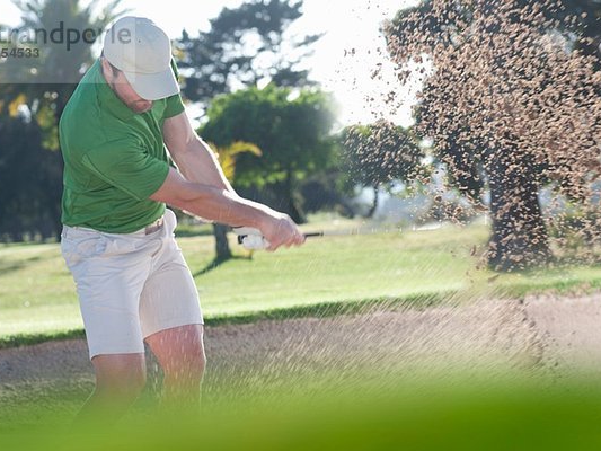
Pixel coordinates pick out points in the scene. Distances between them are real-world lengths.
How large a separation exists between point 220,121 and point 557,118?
60.9ft

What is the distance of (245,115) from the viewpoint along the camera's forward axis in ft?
83.6

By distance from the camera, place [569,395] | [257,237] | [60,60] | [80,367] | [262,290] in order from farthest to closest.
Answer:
[60,60]
[262,290]
[80,367]
[569,395]
[257,237]

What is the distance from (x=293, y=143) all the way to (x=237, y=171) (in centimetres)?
435

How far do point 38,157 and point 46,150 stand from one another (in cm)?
40

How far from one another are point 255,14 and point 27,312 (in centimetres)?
2646

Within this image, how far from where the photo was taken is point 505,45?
285 inches

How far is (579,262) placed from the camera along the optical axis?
9.41 metres

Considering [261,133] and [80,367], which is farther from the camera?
[261,133]

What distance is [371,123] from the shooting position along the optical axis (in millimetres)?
7233

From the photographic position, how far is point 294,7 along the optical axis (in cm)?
3944

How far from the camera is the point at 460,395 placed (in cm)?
649

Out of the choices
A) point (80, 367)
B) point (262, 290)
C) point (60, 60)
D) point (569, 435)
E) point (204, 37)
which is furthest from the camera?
point (204, 37)

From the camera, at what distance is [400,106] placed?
7.14 metres

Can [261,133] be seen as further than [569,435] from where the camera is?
Yes

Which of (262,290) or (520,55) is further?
(262,290)

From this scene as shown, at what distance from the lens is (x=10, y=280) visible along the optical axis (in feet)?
61.1

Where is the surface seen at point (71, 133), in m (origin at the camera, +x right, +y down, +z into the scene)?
(-0.88, -0.35, 4.00)

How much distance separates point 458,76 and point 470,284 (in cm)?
248

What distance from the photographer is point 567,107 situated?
23.0 ft

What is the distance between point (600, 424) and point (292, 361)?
3.14 m

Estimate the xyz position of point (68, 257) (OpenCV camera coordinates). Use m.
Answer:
(-0.95, 0.13, 4.24)

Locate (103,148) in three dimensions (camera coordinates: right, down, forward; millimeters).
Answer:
(-744, -291, 3908)
